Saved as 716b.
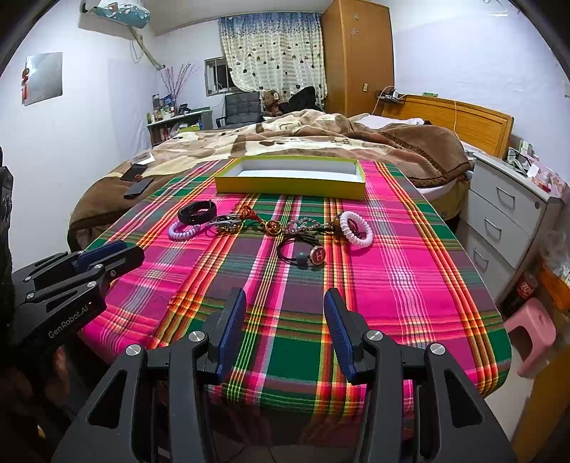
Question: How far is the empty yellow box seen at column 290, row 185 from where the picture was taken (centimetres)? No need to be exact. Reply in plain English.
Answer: The distance from the camera to the empty yellow box seen at column 290, row 185 is 38 centimeters.

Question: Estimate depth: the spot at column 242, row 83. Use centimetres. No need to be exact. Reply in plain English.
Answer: Measured from the camera, the spot at column 242, row 83 is 220 centimeters away.

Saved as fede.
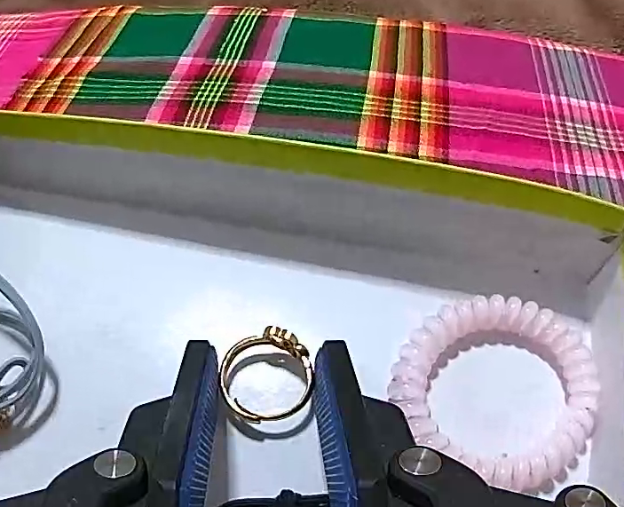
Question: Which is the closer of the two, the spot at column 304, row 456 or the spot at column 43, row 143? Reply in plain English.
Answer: Between the spot at column 43, row 143 and the spot at column 304, row 456, the nearer to the camera turns out to be the spot at column 304, row 456.

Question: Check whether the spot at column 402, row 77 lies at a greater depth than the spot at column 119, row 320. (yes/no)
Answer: Yes.

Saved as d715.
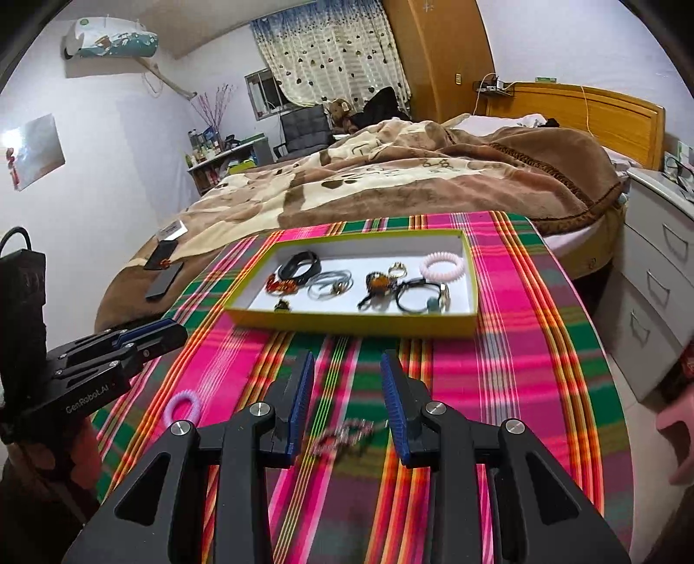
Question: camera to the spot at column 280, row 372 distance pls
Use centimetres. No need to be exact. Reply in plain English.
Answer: The scene depth at the spot at column 280, row 372 is 25 centimeters.

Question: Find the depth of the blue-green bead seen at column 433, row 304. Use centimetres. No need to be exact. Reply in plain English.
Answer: Judging by eye, the blue-green bead seen at column 433, row 304 is 26 centimeters from the camera.

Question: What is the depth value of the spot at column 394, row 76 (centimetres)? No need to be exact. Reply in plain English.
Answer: The spot at column 394, row 76 sits 191 centimeters from the camera.

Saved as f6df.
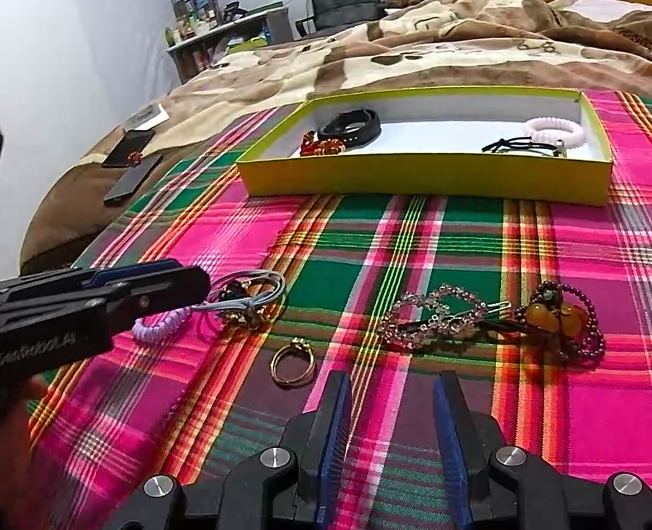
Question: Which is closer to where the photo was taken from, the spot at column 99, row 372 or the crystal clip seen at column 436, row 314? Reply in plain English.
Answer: Measured from the camera, the closer of the spot at column 99, row 372 and the crystal clip seen at column 436, row 314 is the crystal clip seen at column 436, row 314.

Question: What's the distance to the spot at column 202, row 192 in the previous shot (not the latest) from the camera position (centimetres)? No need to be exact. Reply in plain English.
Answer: The photo places the spot at column 202, row 192 in the previous shot (not the latest) at a depth of 226 centimeters.

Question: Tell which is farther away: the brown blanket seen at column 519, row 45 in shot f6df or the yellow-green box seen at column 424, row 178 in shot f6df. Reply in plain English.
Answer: Comparing how far the brown blanket seen at column 519, row 45 in shot f6df and the yellow-green box seen at column 424, row 178 in shot f6df are from the camera, the farther is the brown blanket.

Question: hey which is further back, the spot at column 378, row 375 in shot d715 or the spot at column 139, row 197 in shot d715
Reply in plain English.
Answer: Of the spot at column 378, row 375 in shot d715 and the spot at column 139, row 197 in shot d715, the more distant from the viewpoint is the spot at column 139, row 197 in shot d715.

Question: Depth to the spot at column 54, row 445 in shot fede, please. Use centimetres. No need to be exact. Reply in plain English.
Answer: The depth of the spot at column 54, row 445 in shot fede is 12 centimeters.

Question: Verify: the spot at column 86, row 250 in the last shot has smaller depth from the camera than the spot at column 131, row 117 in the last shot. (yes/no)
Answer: Yes.

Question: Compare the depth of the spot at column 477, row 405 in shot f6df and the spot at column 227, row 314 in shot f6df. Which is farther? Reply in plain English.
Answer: Depth comparison of the spot at column 477, row 405 in shot f6df and the spot at column 227, row 314 in shot f6df: the farther is the spot at column 227, row 314 in shot f6df.

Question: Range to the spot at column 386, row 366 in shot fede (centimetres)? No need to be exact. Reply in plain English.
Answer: Along the camera's viewing axis, the spot at column 386, row 366 in shot fede is 14 centimeters out.

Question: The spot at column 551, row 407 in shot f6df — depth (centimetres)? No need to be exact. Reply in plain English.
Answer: The spot at column 551, row 407 in shot f6df appears at a camera distance of 12 centimeters.

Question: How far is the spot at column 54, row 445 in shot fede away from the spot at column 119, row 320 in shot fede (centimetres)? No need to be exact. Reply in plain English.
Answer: The straight-line distance between the spot at column 54, row 445 in shot fede and the spot at column 119, row 320 in shot fede is 4 centimeters.

